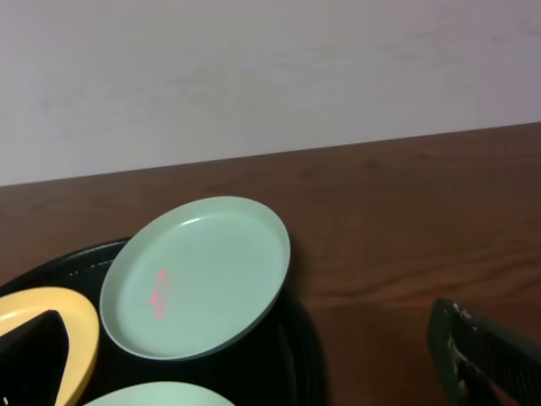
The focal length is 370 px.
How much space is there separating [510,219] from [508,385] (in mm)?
375

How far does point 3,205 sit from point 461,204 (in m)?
0.69

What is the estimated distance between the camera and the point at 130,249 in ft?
1.23

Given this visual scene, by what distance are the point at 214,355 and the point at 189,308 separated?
2.13 inches

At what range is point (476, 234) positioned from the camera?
0.38 m

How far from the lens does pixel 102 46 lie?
0.53 m

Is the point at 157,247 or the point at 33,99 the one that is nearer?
the point at 157,247

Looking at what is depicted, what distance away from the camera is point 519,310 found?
0.29 meters

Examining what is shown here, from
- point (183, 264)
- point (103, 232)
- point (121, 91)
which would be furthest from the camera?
point (121, 91)

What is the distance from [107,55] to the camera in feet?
1.77

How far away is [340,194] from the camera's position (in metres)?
0.48

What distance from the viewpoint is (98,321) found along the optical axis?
306mm

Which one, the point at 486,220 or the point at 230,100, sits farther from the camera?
the point at 230,100

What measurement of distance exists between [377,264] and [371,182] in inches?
6.32

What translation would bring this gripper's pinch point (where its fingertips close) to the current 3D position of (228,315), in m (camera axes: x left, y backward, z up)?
(0.027, -0.216, -0.061)

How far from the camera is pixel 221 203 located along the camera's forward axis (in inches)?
15.93

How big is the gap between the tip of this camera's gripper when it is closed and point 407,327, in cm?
23.8

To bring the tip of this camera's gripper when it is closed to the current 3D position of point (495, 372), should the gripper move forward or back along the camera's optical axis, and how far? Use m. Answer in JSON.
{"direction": "back", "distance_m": 0.019}

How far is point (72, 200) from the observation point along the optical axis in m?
0.57

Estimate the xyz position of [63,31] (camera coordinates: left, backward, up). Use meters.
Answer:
(0.312, -0.522, 0.261)

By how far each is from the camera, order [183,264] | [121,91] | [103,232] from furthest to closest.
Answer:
[121,91]
[103,232]
[183,264]

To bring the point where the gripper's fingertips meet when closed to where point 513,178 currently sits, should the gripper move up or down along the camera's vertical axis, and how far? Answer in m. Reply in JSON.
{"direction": "up", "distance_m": 0.063}

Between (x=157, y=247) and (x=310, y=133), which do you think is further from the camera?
(x=310, y=133)

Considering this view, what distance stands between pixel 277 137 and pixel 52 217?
375 mm

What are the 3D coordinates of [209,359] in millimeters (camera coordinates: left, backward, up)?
(49, -284, -123)

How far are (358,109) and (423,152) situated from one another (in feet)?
0.37

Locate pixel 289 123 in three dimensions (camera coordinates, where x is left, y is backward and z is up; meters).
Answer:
(-0.028, -0.583, 0.126)
